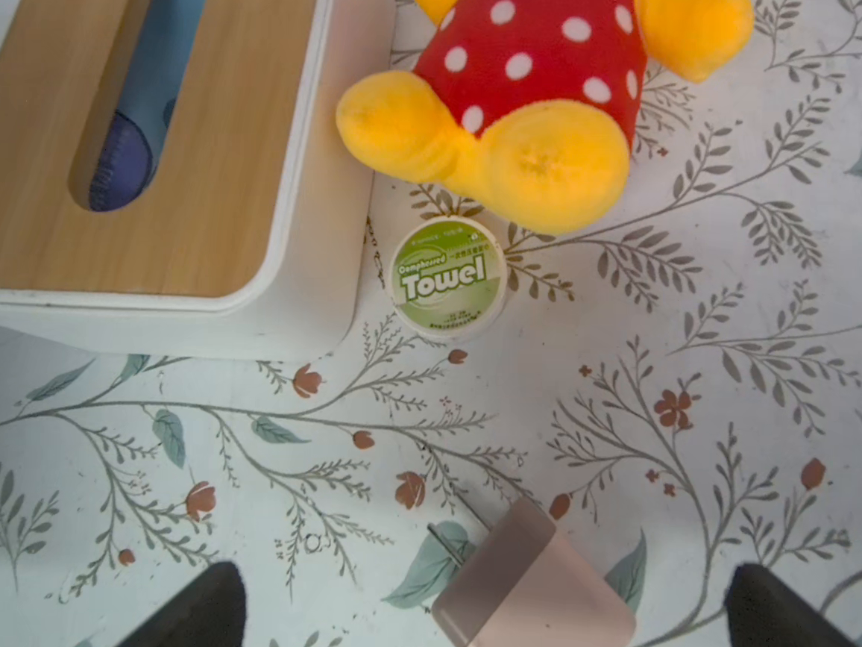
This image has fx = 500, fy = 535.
[request] Relative to where the pale pink plug adapter is in the frame, is the round green label up or down?
[reply] Up
[request] The round green label narrower than 0.021 m?
[reply] No
